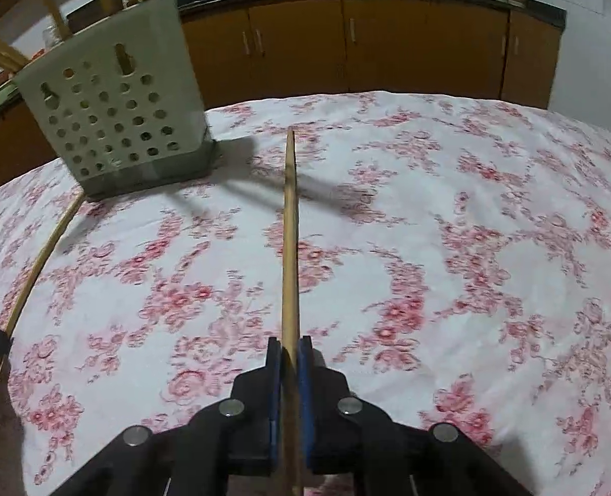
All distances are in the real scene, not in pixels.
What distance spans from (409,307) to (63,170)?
1.333 feet

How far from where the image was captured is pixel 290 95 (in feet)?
4.193

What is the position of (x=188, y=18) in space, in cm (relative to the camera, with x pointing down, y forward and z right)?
(-96.1, 95.3, -45.9)

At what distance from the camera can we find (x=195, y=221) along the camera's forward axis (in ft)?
0.640

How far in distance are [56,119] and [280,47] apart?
1.197 metres

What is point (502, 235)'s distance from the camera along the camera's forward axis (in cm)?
16.5

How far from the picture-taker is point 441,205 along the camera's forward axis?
186 mm

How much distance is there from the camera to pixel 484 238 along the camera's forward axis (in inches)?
6.48

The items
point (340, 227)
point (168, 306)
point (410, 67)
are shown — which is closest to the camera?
point (168, 306)

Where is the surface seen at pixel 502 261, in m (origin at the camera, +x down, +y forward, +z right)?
(0.006, 0.152, 0.113)

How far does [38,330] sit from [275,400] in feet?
0.602

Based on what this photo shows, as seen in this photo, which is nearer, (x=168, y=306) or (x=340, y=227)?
(x=168, y=306)

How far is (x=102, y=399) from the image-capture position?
11.6 centimetres

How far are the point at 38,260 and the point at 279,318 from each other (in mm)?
212

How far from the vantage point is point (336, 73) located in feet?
3.958

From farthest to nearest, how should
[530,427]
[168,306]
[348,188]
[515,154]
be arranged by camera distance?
[515,154]
[348,188]
[168,306]
[530,427]

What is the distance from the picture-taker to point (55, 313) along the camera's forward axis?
0.502 ft

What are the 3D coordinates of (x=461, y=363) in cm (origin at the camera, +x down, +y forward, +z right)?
(4.9, 11.7, 6.9)

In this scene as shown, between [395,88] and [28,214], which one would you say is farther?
[395,88]

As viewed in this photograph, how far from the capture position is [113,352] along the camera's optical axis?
13.4 cm

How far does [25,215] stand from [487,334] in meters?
0.431

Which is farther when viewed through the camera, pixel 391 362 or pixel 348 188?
pixel 348 188

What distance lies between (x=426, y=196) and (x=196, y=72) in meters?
1.328
